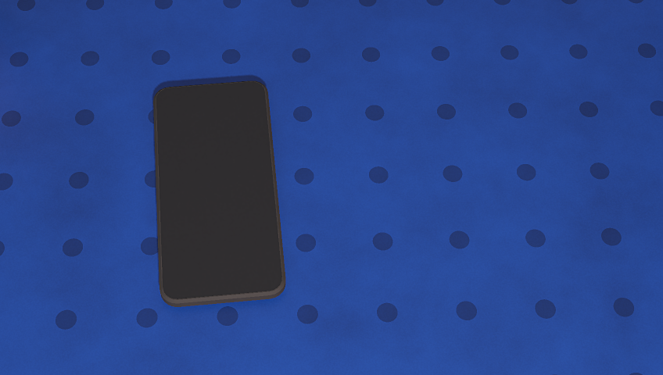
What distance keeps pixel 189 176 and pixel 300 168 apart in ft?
0.218

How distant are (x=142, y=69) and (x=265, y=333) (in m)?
0.196

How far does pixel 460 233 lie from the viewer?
644mm

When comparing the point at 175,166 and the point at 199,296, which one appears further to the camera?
the point at 175,166

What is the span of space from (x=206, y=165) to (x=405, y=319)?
0.149 metres

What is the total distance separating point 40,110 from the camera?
26.77 inches

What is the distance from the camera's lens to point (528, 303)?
0.623 m

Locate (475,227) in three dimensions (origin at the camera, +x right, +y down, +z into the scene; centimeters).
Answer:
(8.4, 2.4, 64.6)

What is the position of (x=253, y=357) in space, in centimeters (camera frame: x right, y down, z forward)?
(-4.3, 9.3, 60.4)

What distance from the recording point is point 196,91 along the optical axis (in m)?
0.680

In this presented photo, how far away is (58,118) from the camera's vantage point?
677 mm

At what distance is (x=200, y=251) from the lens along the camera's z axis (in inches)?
24.64

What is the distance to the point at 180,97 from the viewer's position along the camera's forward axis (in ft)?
2.222

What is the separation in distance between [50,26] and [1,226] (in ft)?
0.479

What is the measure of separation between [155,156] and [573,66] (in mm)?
271

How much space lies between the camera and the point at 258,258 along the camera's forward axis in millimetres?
624

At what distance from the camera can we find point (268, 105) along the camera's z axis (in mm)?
677

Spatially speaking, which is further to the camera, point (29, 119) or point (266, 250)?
point (29, 119)

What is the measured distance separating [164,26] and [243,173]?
0.416 ft

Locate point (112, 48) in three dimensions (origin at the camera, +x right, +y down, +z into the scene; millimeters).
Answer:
(-139, -89, 705)
